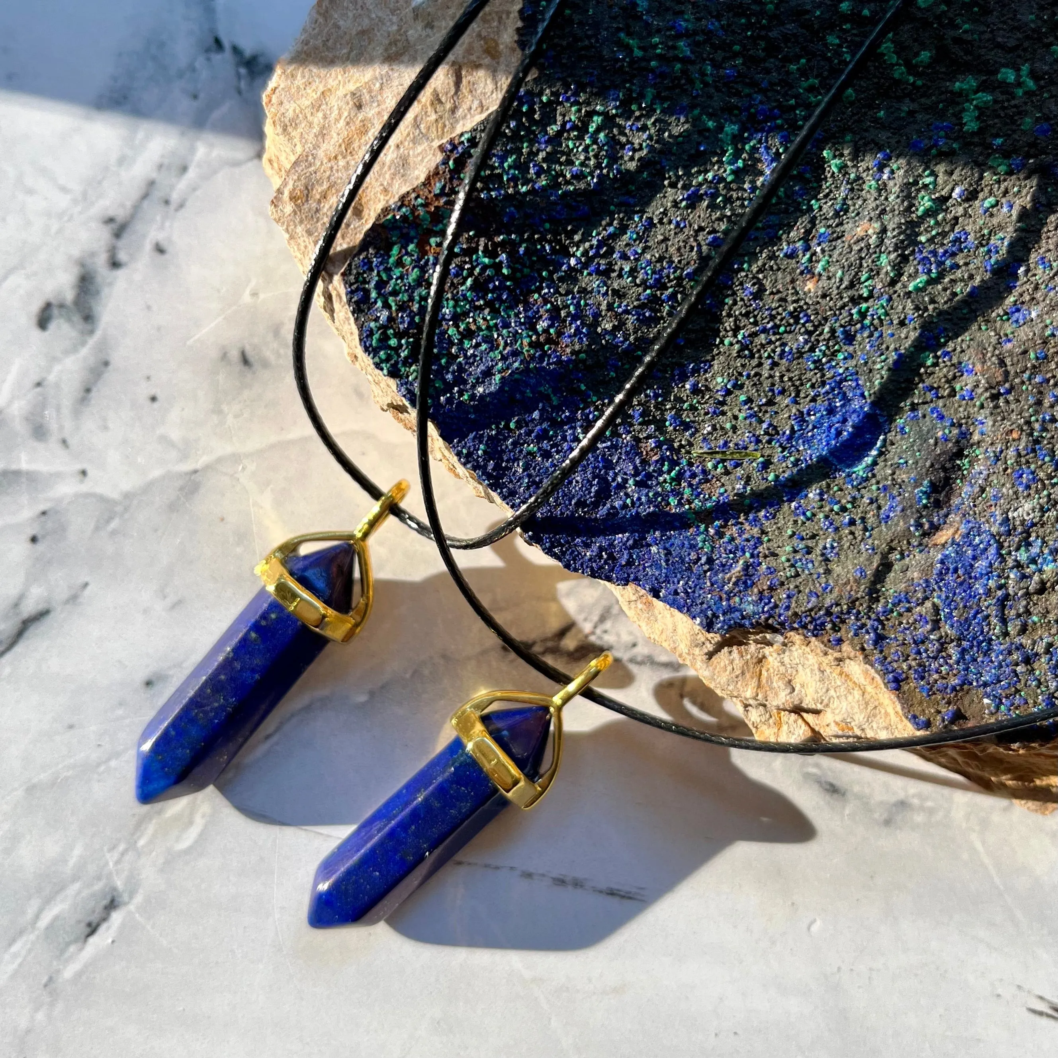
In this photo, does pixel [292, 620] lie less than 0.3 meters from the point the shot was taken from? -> Yes
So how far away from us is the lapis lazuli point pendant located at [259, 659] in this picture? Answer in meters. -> Looks like 0.16 meters.
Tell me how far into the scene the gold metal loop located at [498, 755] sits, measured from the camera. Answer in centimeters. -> The depth is 15 centimeters.
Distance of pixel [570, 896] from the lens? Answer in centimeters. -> Roughly 16 centimeters.
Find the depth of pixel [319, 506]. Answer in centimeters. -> Maybe 17 centimeters.
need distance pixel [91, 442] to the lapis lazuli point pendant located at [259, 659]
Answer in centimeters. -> My estimate is 3 centimeters.
